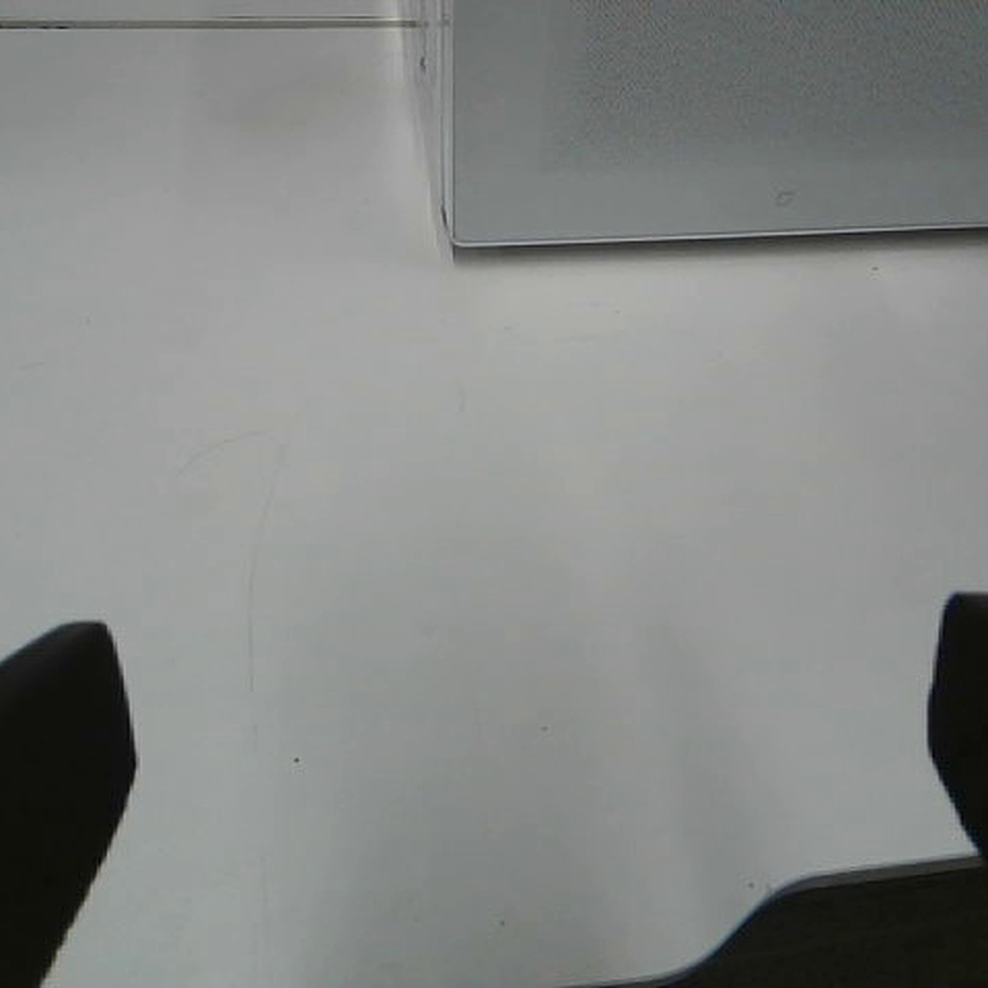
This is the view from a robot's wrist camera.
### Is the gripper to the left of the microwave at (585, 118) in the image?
Yes

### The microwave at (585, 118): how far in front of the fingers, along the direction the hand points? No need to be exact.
40 cm

